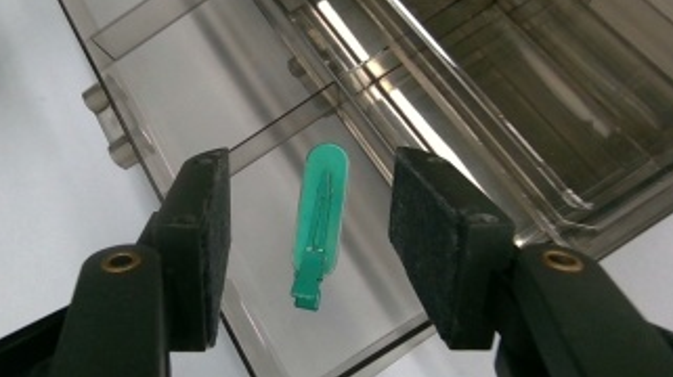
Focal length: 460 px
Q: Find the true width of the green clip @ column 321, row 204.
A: 12 mm
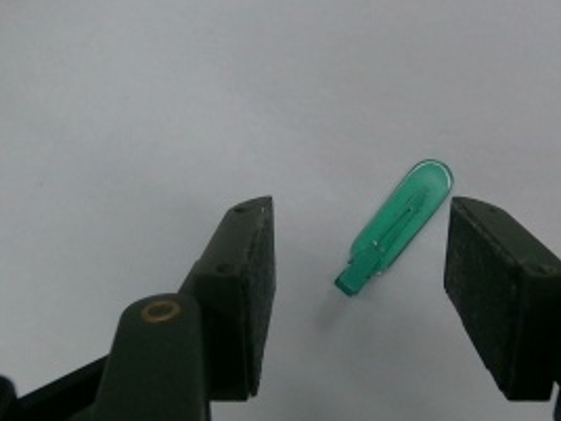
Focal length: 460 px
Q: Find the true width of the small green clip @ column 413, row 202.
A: 15 mm
